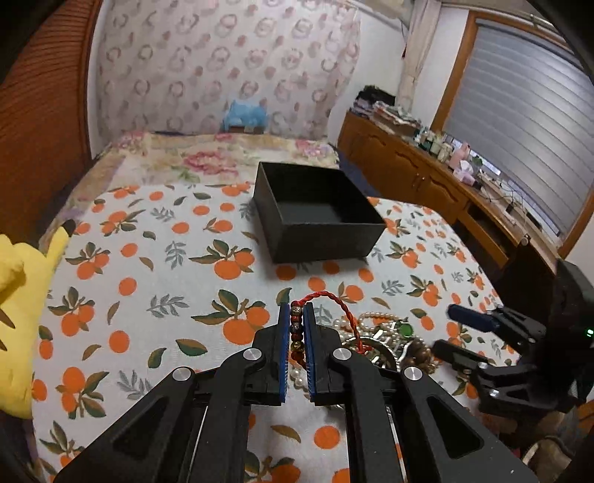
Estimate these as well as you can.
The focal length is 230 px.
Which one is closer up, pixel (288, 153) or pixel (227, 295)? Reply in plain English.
Pixel (227, 295), by the look of it.
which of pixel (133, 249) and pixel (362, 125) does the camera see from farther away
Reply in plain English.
Pixel (362, 125) is further.
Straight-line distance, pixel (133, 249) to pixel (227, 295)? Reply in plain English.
I'd say 12 cm.
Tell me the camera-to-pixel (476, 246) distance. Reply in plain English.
Somewhere near 107 cm.
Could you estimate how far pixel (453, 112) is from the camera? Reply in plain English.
Estimated at 134 cm.
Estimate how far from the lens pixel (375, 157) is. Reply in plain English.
It's roughly 173 cm from the lens.
